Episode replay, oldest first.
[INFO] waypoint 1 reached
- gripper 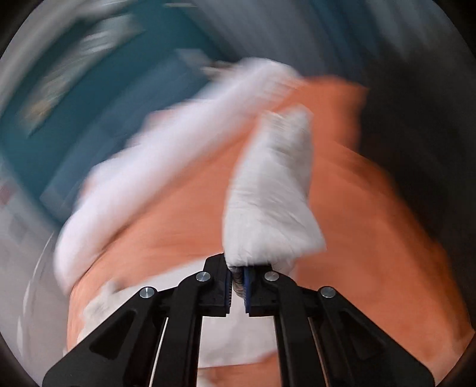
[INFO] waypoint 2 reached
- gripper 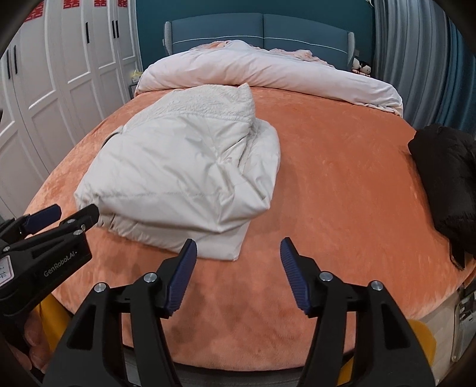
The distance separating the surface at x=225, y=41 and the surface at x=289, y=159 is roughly 149.8 cm.
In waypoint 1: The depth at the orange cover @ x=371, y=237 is 16.5 cm.
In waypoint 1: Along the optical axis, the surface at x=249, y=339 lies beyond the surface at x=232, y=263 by 6.9 cm.
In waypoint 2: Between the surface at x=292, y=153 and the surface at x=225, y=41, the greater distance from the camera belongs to the surface at x=225, y=41.
